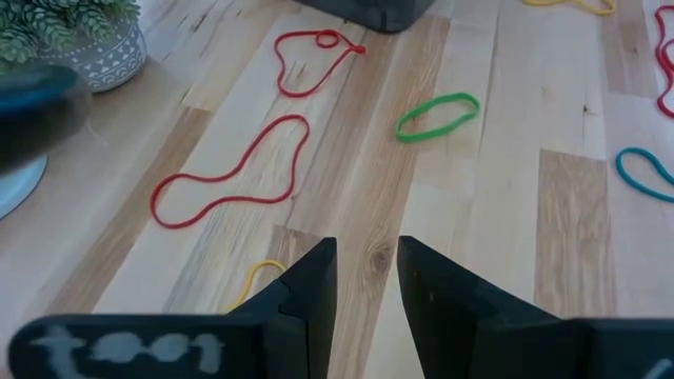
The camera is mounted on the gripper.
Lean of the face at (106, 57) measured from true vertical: 10°
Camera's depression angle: 60°
